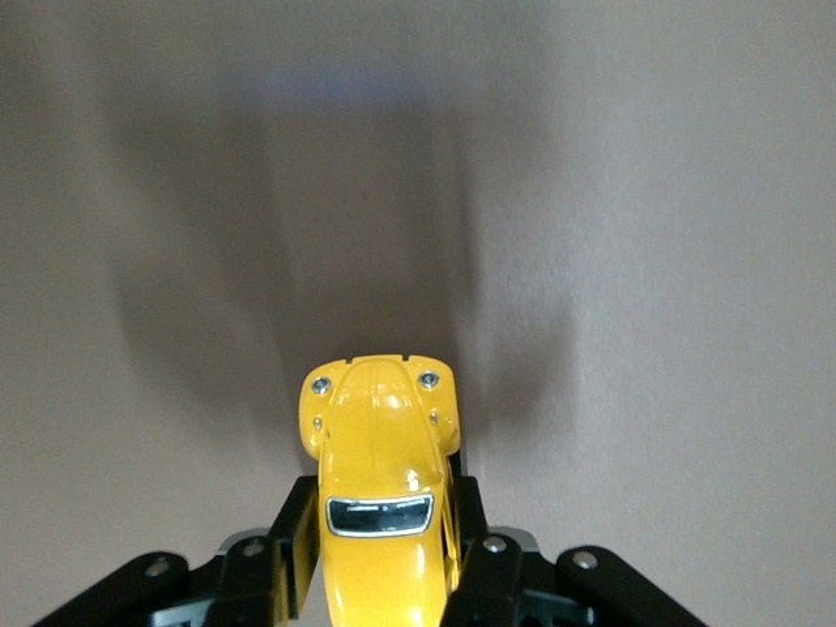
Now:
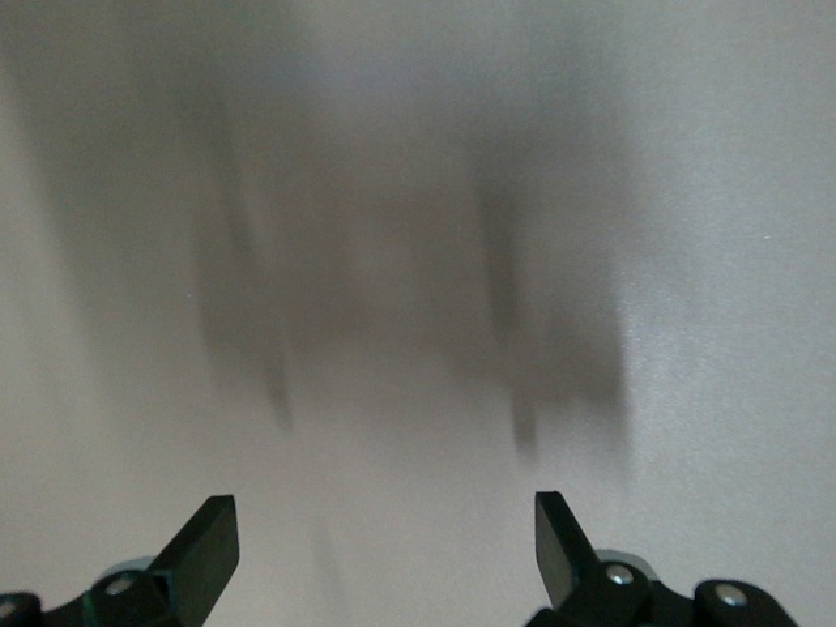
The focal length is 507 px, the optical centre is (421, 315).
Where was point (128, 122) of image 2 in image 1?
[112, 362]
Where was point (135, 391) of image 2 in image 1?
out of view
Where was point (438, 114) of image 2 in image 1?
[483, 417]
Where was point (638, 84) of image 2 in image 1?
[682, 422]
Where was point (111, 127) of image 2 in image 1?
[88, 363]
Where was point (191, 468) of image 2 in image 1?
out of view
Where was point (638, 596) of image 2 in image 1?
on the gripper
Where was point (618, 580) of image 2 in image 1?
on the gripper
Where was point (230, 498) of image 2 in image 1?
on the gripper
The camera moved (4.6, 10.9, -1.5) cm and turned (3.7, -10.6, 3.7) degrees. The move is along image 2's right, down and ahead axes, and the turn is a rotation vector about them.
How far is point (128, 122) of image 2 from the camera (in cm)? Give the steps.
Match in image 1: (112, 362)
Lens distortion: small
Without the rotation = (112, 362) rotated by (-3.7, 10.6, -3.7) degrees = (231, 405)
Parallax in y = 405 − 122 = 283 px
Pixels from centre = 405 − 315 = 90 px
Depth = (focal length × move down − pixels from centre × move ahead) ÷ parallax = (507 × 10.9 − 90 × (-1.5)) ÷ 283 = (5526.3 − (-135)) ÷ 283 = 5661.3 ÷ 283 = 20.0 cm
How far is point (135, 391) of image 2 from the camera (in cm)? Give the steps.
Match in image 1: out of view, so can't triangulate
Estimated depth ≈ 22.0 cm
